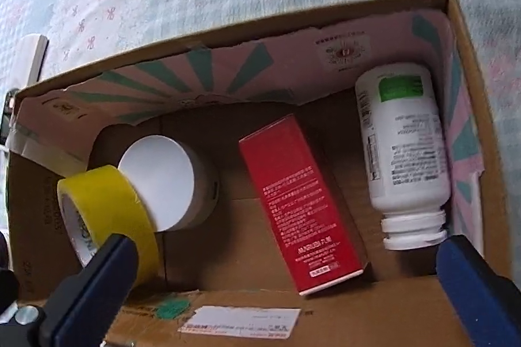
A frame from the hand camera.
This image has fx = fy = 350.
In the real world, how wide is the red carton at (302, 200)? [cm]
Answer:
Roughly 4.4 cm.
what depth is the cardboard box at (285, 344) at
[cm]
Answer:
It's 15.3 cm away.
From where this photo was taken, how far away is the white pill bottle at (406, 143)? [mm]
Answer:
186 mm, roughly.
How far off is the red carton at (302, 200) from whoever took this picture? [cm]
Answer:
Close to 20.4 cm.
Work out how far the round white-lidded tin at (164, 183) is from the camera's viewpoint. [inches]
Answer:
I'd estimate 9.1 in.
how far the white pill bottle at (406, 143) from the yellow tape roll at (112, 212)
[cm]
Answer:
It comes to 18.7 cm.
